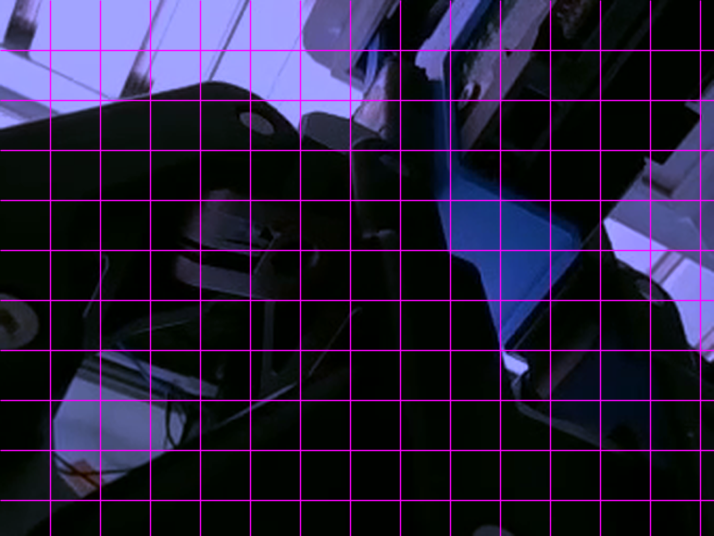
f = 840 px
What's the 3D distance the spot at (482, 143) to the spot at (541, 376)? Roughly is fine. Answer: 4 cm
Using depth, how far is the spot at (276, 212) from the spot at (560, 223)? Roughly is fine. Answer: 4 cm
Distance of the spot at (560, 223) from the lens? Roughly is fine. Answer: 12 cm
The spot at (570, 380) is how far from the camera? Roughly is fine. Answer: 12 cm
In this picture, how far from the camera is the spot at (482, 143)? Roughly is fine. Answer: 12 cm
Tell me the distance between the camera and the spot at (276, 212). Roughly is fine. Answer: 11 cm
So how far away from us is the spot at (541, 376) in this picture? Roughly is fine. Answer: 12 cm
